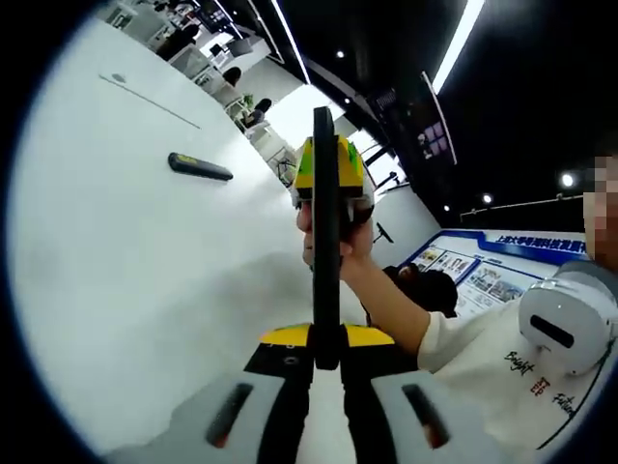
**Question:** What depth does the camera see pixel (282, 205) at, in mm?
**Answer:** Estimated at 538 millimeters.

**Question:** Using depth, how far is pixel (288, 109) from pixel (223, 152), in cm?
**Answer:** I'd say 500.2 centimeters.

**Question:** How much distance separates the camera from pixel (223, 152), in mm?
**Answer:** It's about 394 millimeters away.

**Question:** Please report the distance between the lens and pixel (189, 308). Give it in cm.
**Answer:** Roughly 10.9 centimeters from the viewpoint.

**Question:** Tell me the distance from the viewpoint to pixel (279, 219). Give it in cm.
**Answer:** Around 42.5 centimeters.

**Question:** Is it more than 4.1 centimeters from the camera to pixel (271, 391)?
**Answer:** yes

